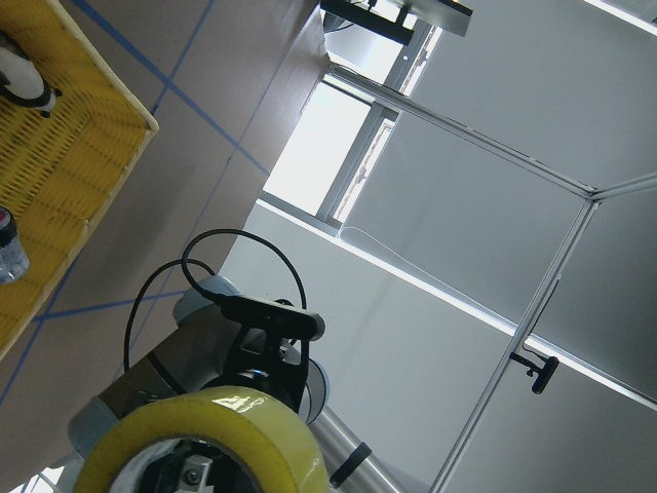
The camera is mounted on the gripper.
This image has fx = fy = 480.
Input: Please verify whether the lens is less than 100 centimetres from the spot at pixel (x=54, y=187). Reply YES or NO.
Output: YES
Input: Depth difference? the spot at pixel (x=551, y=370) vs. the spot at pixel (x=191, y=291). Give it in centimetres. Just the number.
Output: 82.9
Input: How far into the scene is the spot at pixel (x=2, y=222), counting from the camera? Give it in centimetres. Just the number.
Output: 46.6
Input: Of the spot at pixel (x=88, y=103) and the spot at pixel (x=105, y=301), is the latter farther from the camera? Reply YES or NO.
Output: YES
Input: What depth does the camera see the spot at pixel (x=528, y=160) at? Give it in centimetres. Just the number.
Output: 148.7
